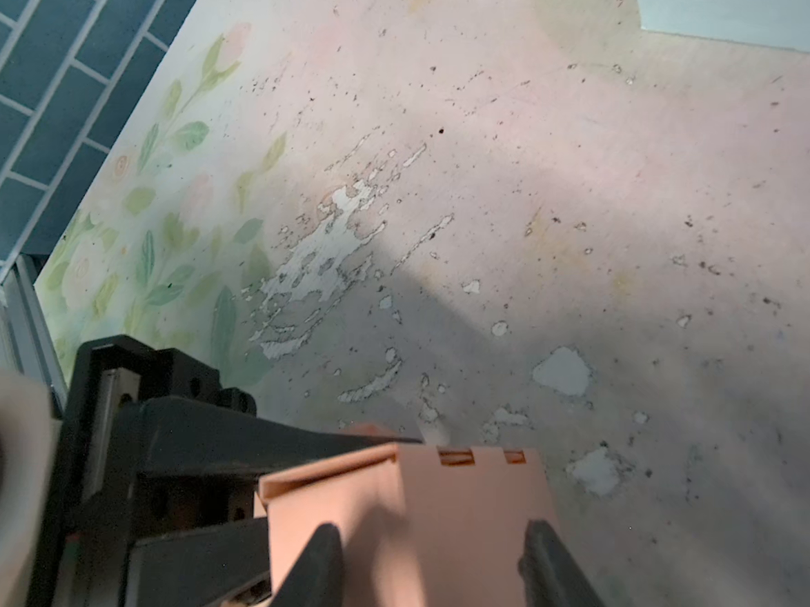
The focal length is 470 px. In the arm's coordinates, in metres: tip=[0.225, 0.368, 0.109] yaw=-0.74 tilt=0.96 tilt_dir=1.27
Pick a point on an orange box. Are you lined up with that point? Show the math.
Orange box: at (432, 512)
Going straight down, the gripper lands at: (422, 547)
Offset right in the picture ~ 0.001 m
Offset up in the picture ~ 0.006 m
Picture right, in the arm's axes = (cos(yaw), sin(yaw)) = (cos(-0.74), sin(-0.74)) = (0.738, -0.674)
Picture up, in the arm's axes = (-sin(yaw), cos(yaw)) = (0.674, 0.738)
Move = offset right * picture right + offset up * picture up = 0.001 * (0.738, -0.674) + 0.006 * (0.674, 0.738) = (0.005, 0.004) m
Goal = tip + move = (0.225, 0.368) + (0.005, 0.004) = (0.230, 0.372) m
Length of the move = sqrt(0.005**2 + 0.004**2) = 0.006 m
Lined up (within 0.02 m)? 0.006 < 0.02, so yes
